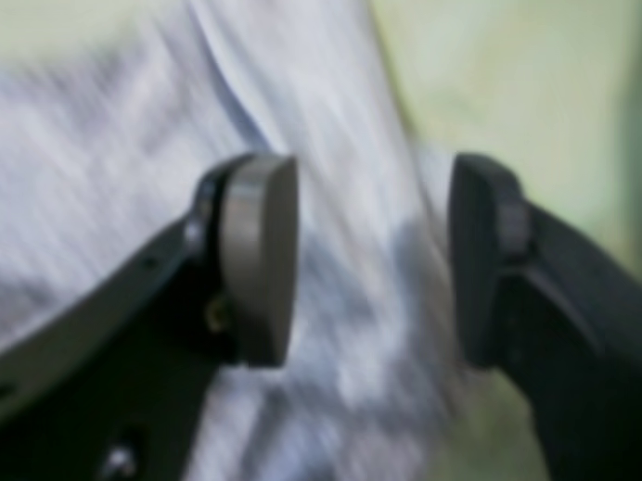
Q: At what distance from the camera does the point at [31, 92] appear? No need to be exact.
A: 8 in.
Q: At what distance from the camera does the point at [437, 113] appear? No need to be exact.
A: 8 in.
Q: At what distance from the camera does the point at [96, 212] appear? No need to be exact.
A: 8 in.
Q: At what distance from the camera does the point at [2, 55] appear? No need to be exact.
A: 8 in.
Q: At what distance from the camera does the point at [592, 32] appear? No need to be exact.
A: 8 in.
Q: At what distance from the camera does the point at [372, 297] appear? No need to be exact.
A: 7 in.
